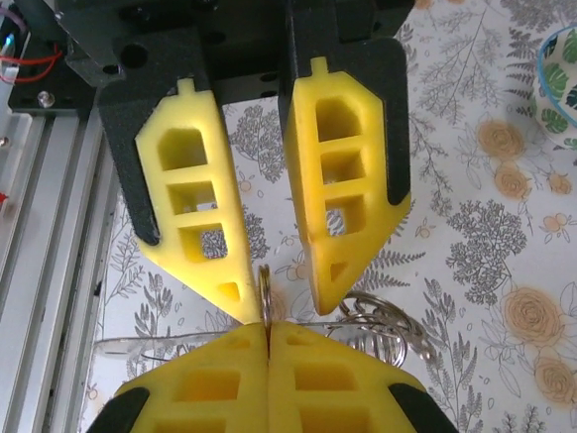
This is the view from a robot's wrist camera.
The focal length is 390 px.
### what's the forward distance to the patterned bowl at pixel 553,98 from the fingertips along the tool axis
215mm

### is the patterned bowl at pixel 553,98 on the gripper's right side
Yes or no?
yes

